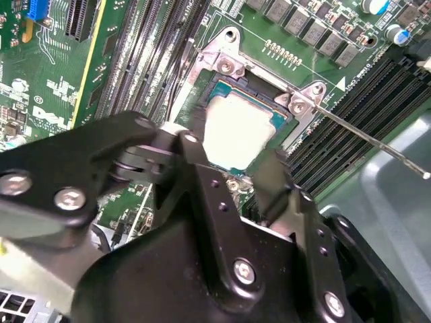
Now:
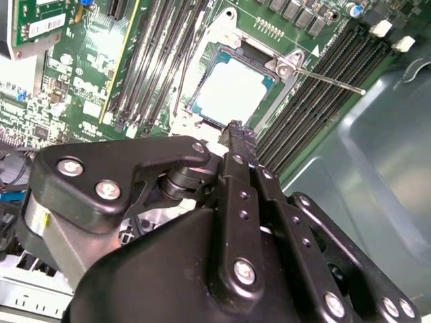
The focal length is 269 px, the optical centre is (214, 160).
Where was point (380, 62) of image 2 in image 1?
[425, 100]
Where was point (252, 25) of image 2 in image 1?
[260, 49]
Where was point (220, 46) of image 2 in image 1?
[217, 76]
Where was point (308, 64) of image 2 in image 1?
[330, 99]
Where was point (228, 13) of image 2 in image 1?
[229, 33]
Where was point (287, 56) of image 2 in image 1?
[304, 89]
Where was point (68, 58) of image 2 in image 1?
[22, 83]
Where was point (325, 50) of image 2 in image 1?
[354, 83]
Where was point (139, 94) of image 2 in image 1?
hidden
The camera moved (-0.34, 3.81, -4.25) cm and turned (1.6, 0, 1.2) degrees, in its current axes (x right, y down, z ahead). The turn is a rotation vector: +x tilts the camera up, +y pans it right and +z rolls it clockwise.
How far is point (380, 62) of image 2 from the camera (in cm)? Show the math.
In image 1: (425, 100)
Lens distortion: small
Without the rotation = (425, 100) rotated by (-1.6, 0, -1.2) degrees = (423, 103)
Disparity in x = 423 − 380 = 43 px
Pixels from centre = 423 − 214 = 209 px
Depth = (focal length × move right − pixels from centre × move ahead) ÷ disparity = (269 × (-0.34) − 209 × (-4.25)) ÷ 43 = (-91.46 − (-888.25)) ÷ 43 = 796.79 ÷ 43 = 18.5 cm
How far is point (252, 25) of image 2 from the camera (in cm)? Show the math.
In image 1: (260, 49)
Lens distortion: small
Without the rotation = (260, 49) rotated by (-1.6, 0, -1.2) degrees = (257, 57)
Disparity in y = 57 − 25 = 32 px
Pixels from centre = 57 − 160 = -103 px
Depth = (focal length × move down − pixels from centre × move ahead) ÷ disparity = (269 × 3.81 − (-103) × (-4.25)) ÷ 32 = (1024.89 − 437.75) ÷ 32 = 587.14 ÷ 32 = 18.3 cm
